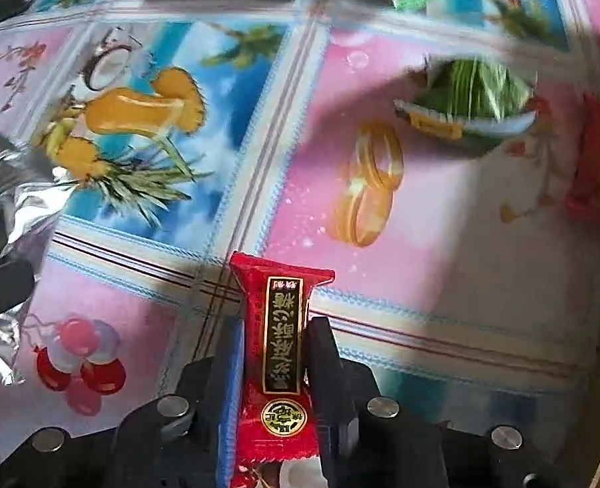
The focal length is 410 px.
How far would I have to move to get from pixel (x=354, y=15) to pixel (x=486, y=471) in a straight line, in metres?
about 0.200 metres
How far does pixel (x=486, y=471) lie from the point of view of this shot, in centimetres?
about 6.6 centimetres
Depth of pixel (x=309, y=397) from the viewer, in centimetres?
about 11.0 centimetres
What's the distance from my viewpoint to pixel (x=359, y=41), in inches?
about 7.0 inches
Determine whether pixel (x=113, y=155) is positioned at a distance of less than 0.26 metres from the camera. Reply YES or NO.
YES
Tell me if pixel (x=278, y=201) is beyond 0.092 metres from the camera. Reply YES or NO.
YES
